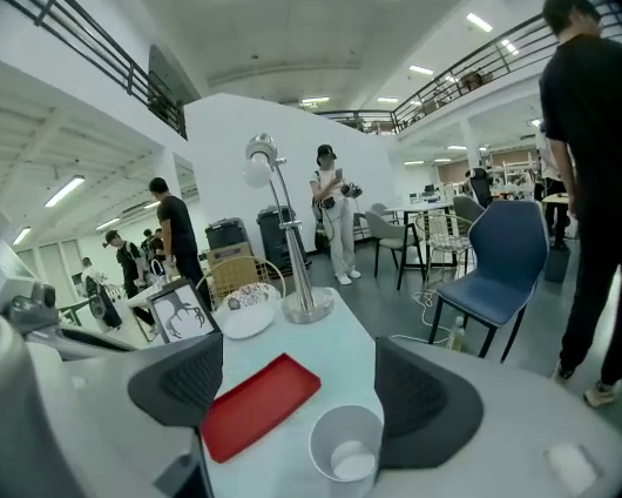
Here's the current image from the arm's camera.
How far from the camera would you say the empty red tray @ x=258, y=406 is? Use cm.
Roughly 21.8cm from the viewpoint.
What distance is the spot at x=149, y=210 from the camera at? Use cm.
About 371.1cm.
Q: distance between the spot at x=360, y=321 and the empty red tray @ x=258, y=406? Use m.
My estimate is 1.261m.
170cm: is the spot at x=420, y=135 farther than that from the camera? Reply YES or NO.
YES
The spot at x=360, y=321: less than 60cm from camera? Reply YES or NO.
NO
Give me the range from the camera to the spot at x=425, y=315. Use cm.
Around 118.8cm.
